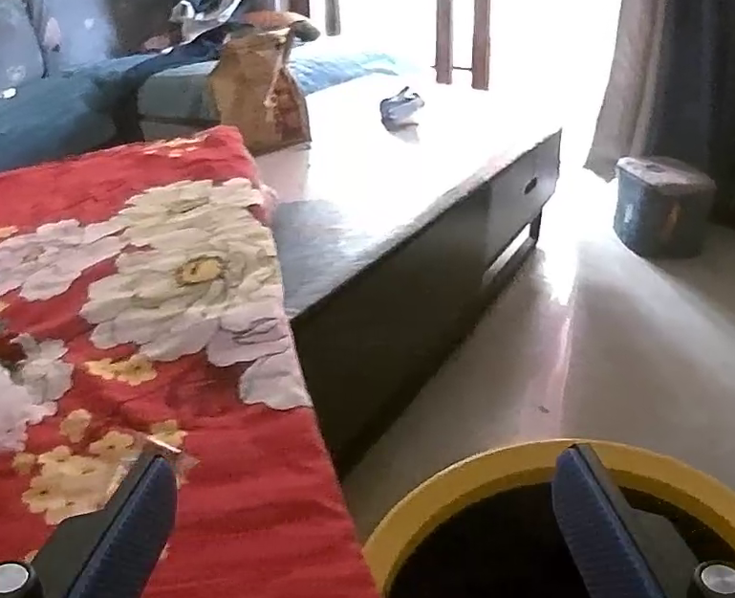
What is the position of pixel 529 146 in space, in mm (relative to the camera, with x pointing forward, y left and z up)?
(1282, -370, 347)

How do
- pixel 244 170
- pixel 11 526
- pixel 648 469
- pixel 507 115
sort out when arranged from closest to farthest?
pixel 11 526 → pixel 648 469 → pixel 244 170 → pixel 507 115

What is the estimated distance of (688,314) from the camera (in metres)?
1.42

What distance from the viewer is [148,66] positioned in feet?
7.00

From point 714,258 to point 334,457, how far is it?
1446 millimetres

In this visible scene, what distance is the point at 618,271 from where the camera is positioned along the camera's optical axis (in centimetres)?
162.5

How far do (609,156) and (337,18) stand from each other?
1.55m

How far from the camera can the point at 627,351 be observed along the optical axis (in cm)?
129.7

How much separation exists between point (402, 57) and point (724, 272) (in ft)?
4.76

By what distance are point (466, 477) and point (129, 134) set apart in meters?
2.21

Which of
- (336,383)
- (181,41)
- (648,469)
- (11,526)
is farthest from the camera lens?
(181,41)

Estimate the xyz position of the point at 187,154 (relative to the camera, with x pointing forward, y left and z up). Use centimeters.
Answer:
(68.1, 21.7, 17.6)

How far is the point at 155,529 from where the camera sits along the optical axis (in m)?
0.09

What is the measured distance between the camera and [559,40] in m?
2.51

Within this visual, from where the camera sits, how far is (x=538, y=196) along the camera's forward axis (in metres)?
1.53

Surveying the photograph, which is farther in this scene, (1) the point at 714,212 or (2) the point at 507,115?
(1) the point at 714,212

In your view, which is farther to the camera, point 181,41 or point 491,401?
point 181,41

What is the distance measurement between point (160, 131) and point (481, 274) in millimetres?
1423

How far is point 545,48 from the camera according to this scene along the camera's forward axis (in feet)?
8.33

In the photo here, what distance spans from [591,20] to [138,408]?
2.79 meters

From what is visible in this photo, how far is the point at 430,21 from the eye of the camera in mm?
2488

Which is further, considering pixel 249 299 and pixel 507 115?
pixel 507 115

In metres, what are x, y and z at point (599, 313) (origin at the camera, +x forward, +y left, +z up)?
(1.444, -0.599, -0.034)
